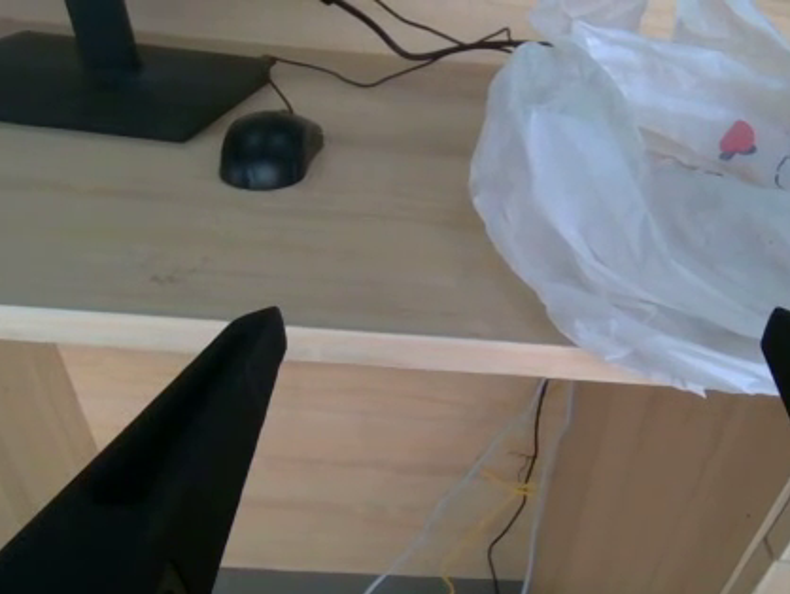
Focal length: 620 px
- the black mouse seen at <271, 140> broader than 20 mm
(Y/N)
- Y
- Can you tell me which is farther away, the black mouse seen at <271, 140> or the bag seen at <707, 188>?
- The black mouse
